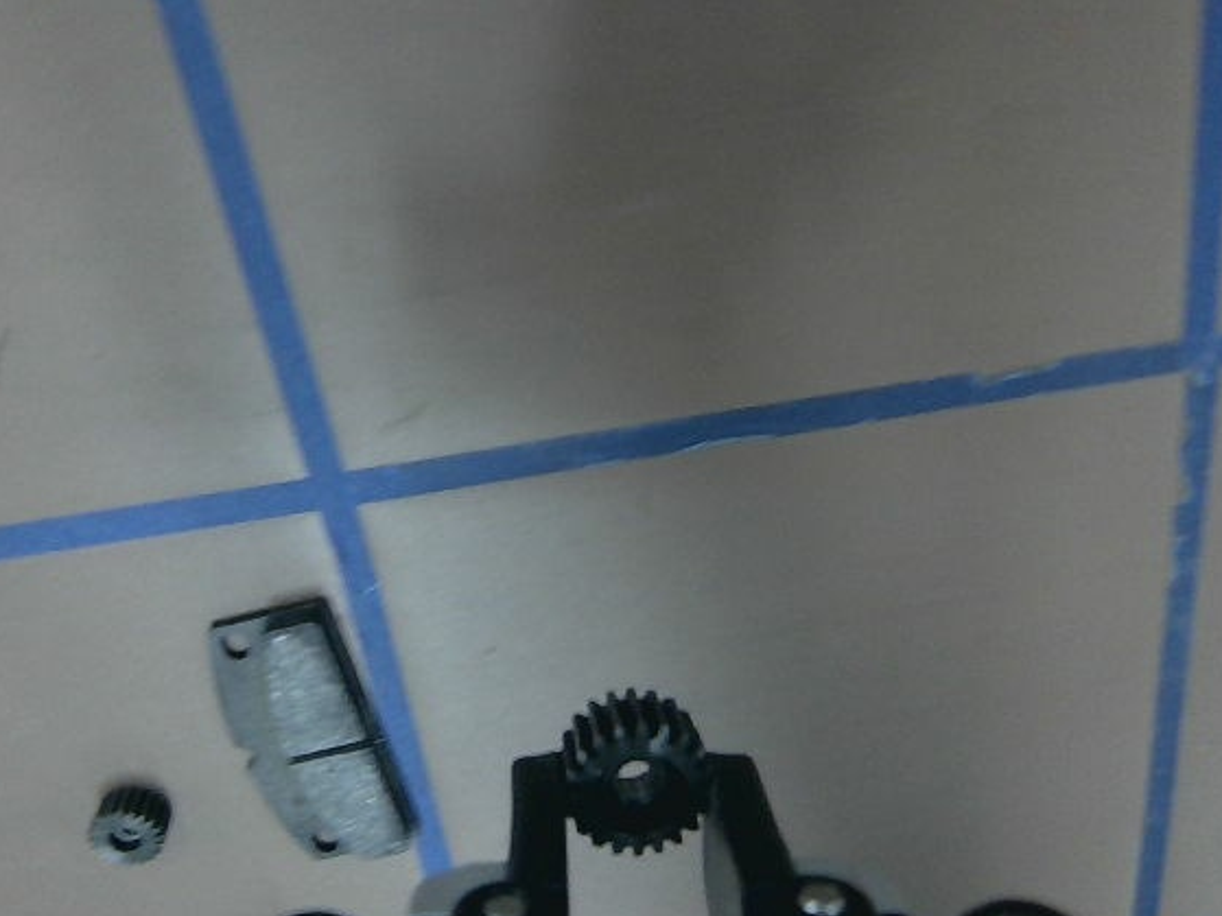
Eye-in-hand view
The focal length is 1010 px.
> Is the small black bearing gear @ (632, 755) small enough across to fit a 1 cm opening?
No
